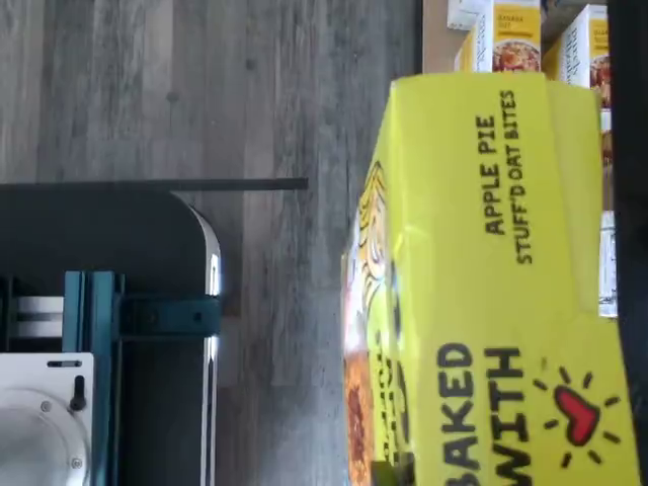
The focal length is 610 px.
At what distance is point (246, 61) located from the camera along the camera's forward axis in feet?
3.260

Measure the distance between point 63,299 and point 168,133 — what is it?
0.442 meters

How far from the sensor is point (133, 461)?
0.596 metres

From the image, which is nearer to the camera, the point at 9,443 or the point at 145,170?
the point at 9,443

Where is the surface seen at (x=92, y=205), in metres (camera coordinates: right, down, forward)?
(-0.244, -0.050, 0.623)

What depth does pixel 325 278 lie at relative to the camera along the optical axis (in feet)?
3.138

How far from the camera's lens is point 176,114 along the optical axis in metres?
0.982

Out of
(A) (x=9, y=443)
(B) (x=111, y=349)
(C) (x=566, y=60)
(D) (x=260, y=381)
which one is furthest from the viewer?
(D) (x=260, y=381)

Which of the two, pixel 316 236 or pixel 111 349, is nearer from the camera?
pixel 111 349

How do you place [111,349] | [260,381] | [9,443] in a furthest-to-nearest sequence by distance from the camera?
1. [260,381]
2. [111,349]
3. [9,443]

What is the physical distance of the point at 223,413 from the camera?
0.930 meters

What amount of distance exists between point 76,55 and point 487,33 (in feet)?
2.139

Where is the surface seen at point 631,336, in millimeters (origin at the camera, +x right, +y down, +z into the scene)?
(141, 39, 290)

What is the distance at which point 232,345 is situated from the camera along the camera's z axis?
942 mm

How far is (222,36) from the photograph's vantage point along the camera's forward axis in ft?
3.273

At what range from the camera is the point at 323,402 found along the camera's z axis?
3.069 feet

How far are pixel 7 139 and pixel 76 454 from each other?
639 mm

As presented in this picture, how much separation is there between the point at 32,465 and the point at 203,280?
21.8cm

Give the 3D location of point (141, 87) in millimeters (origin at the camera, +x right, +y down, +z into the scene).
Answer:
(-307, -267, 986)

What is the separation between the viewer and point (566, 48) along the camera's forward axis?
2.600 feet

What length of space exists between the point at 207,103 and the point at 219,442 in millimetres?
531

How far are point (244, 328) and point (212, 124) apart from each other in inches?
13.02

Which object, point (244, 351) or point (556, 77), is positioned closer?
point (556, 77)
